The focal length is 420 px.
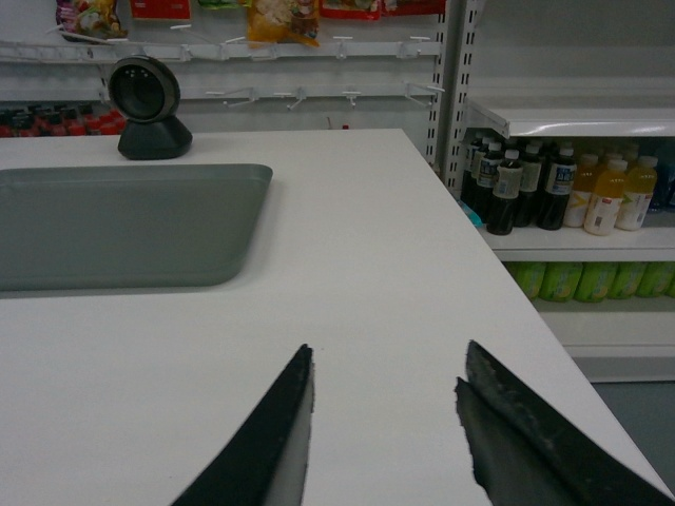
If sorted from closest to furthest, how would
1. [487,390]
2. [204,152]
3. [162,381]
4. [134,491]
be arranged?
[487,390] < [134,491] < [162,381] < [204,152]

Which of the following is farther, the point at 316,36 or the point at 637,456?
the point at 316,36

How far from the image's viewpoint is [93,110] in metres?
1.17

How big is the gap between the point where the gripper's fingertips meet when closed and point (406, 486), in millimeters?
117

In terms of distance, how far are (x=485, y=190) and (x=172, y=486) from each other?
3.460ft

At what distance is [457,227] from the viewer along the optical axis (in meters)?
0.42

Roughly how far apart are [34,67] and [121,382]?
126.5 cm

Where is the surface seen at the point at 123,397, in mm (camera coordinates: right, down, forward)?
(-123, 76, 233)

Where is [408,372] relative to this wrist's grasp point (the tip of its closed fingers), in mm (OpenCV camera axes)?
(29, 43, 148)

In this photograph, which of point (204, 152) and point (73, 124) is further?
point (73, 124)

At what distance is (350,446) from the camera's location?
0.20 metres

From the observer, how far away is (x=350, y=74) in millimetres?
1140

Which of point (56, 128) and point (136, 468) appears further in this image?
point (56, 128)

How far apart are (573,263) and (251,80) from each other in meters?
1.03

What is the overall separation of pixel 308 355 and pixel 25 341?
270 millimetres

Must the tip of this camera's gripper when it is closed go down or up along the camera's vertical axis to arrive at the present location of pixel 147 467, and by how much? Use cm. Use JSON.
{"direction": "down", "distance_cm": 7.4}

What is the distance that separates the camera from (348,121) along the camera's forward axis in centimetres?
120.5

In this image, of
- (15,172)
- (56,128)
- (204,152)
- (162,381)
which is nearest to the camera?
(162,381)

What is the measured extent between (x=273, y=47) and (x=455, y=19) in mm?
482

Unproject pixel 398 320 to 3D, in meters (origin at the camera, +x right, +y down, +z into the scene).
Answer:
(0.037, 0.041, 0.292)

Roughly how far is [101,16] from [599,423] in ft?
4.08

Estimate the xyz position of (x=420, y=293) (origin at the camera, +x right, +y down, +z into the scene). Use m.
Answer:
(0.058, 0.025, 0.321)

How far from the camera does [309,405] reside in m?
0.09

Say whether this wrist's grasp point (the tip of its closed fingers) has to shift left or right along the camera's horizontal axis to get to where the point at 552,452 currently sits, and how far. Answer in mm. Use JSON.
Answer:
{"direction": "right", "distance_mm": 25}

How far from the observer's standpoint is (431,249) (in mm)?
382

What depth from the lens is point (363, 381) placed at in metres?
0.24

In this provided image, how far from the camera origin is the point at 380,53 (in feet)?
3.62
